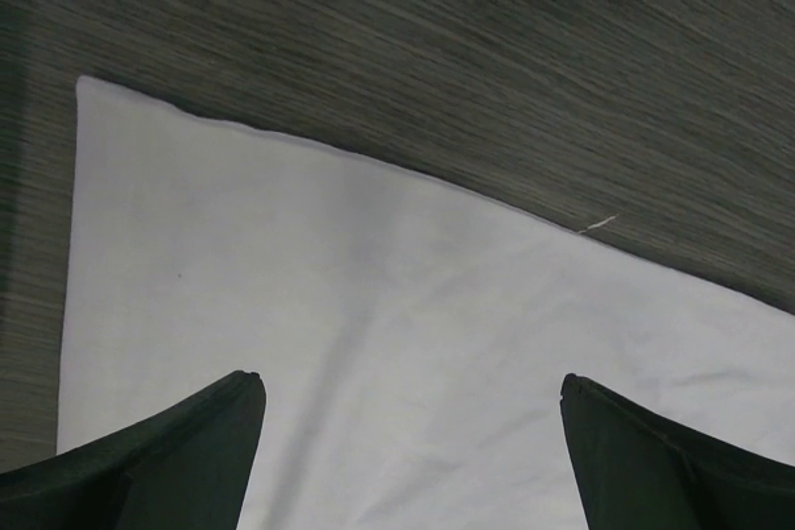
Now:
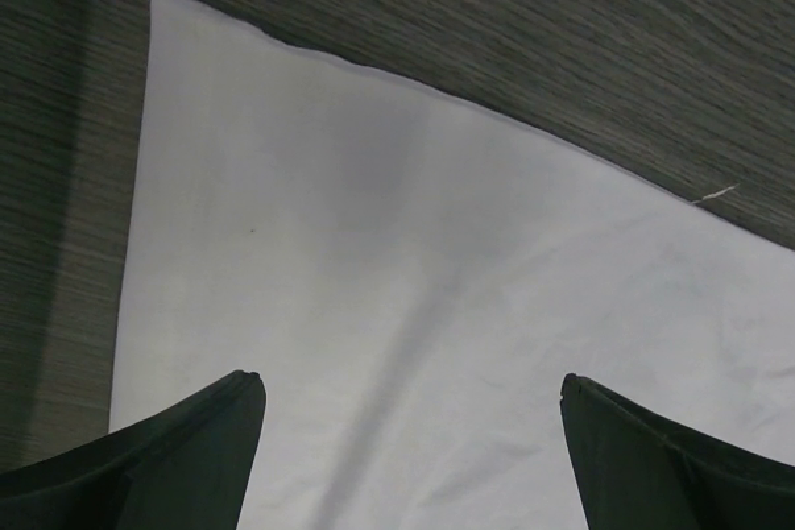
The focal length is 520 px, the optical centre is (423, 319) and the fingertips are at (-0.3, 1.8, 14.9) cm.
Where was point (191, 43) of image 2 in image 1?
[113, 118]
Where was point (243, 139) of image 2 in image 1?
[165, 196]
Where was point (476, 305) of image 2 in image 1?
[393, 331]
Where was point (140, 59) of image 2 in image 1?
[70, 133]
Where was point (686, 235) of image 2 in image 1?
[577, 261]
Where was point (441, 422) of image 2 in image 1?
[369, 441]
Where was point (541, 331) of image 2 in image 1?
[455, 353]
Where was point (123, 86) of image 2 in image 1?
[57, 156]
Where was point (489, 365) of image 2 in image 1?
[410, 387]
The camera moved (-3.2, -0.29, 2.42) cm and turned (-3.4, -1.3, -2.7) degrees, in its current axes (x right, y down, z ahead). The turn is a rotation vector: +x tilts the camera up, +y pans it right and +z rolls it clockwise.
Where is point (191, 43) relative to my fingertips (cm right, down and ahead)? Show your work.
Match in image 1: (113, 118)
Lens distortion: small
Corrected for the turn = (113, 118) rotated by (3.4, 1.3, 2.7) degrees = (132, 70)
Parallax in x = 132 - 191 = -59 px
Pixels from centre = 132 - 423 = -291 px
Depth = (focal length · move right - pixels from centre · move ahead) / parallax = (520 · (-3.2) - (-291) · 2.42) / (-59) = (-1664 - (-704.22)) / (-59) = -959.78 / (-59) = 16.3 cm
Right of the camera = (x - centre x) · depth / focal length = (191 - 423) · 16.3 / 520 = -7.3 cm
Down from the camera = (y - centre y) · depth / focal length = (43 - 319) · 16.3 / 520 = -8.7 cm
Offset = (right, down, depth) - fingertips = (-7.3, -8.7, 16.3) - (-0.3, 1.8, 14.9) = (-7.0, -10.5, 1.4) cm
Would closing now pinch that exact spot? no
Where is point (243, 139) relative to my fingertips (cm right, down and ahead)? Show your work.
Match in image 1: (165, 196)
Lens distortion: small
Corrected for the turn = (165, 196) rotated by (3.4, 1.3, 2.7) degrees = (182, 153)
Parallax in x = 182 - 243 = -61 px
Pixels from centre = 182 - 423 = -241 px
Depth = (focal length · move right - pixels from centre · move ahead) / parallax = (520 · (-3.2) - (-241) · 2.42) / (-61) = (-1664 - (-583.22)) / (-61) = -1080.78 / (-61) = 17.7 cm
Right of the camera = (x - centre x) · depth / focal length = (243 - 423) · 17.7 / 520 = -6.1 cm
Down from the camera = (y - centre y) · depth / focal length = (139 - 319) · 17.7 / 520 = -6.1 cm
Offset = (right, down, depth) - fingertips = (-6.1, -6.1, 17.7) - (-0.3, 1.8, 14.9) = (-5.8, -7.9, 2.8) cm
Would closing now pinch that exact spot? no
